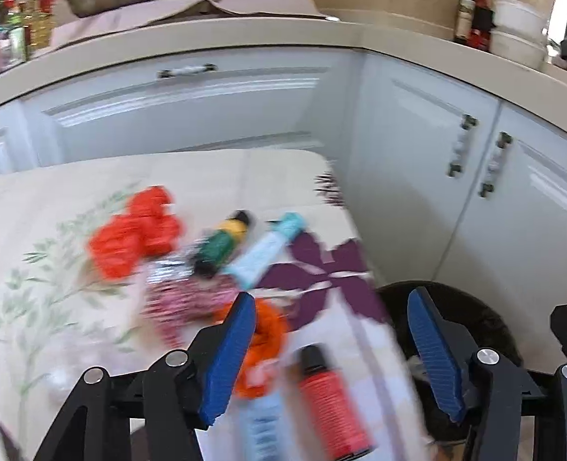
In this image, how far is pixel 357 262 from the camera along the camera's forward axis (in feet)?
0.80

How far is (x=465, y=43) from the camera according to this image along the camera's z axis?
0.65 m

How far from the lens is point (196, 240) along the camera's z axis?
265mm

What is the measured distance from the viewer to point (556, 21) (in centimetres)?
48.0

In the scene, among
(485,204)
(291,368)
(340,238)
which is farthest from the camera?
(485,204)

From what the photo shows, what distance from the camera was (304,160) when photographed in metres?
0.39

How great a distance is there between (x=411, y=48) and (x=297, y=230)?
46.2 centimetres

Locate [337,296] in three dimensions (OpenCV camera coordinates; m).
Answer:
(0.038, 0.048, 0.217)

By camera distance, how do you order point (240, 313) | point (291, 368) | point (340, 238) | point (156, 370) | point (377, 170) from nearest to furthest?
1. point (156, 370)
2. point (240, 313)
3. point (291, 368)
4. point (340, 238)
5. point (377, 170)

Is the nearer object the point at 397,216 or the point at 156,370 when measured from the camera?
the point at 156,370

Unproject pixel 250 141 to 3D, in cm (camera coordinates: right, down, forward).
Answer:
(-8.2, -20.8, 69.8)

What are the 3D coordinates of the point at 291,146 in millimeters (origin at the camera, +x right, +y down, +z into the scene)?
(17, -211, 748)

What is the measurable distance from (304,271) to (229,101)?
1.674 ft

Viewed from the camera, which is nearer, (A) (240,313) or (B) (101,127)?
(A) (240,313)

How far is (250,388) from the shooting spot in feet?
0.48

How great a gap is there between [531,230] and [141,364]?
20.39 inches

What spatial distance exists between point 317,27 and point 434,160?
380 millimetres

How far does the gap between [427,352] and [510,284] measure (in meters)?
0.48

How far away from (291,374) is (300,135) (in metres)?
0.65

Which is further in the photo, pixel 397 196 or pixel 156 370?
pixel 397 196

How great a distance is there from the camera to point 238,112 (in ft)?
2.11

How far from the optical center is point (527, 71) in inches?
10.56

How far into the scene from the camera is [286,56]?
0.59 meters
